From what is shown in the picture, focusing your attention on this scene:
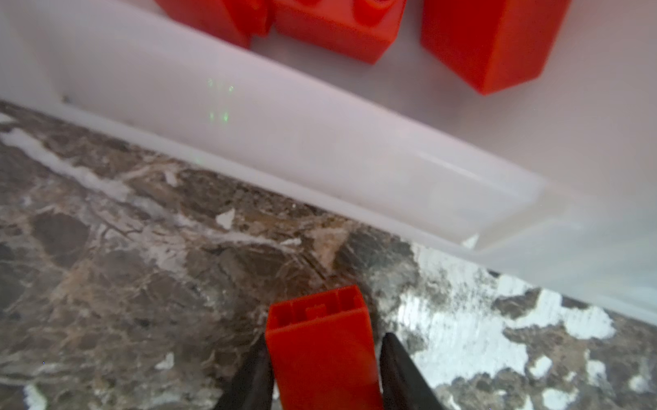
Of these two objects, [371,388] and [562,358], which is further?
[562,358]

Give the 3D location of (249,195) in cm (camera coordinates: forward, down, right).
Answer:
(9.1, -0.3, -2.6)

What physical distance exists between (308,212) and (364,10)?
0.057 m

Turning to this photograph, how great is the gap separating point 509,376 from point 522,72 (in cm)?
11.0

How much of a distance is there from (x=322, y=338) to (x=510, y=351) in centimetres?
8.0

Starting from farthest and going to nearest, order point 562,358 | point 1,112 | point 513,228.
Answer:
point 562,358
point 1,112
point 513,228

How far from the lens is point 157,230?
8.9cm

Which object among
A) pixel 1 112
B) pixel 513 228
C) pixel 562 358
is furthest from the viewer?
pixel 562 358

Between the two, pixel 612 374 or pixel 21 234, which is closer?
pixel 21 234

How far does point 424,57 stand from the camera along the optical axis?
0.085 m

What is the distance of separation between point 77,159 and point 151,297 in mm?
47

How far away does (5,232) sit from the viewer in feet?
0.279

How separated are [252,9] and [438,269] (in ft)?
0.311

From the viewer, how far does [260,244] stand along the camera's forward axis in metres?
0.094

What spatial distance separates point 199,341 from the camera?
9.8cm

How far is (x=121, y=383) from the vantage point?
9.8 centimetres

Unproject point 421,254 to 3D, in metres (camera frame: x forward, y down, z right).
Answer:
(0.101, 0.017, 0.033)

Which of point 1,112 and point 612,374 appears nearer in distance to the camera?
point 1,112

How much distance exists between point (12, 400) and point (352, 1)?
0.520 ft

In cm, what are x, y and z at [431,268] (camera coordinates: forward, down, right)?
(10.2, 2.2, 3.7)

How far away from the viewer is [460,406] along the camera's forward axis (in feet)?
0.374

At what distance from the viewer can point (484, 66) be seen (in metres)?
0.061

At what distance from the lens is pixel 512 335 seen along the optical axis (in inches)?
4.36
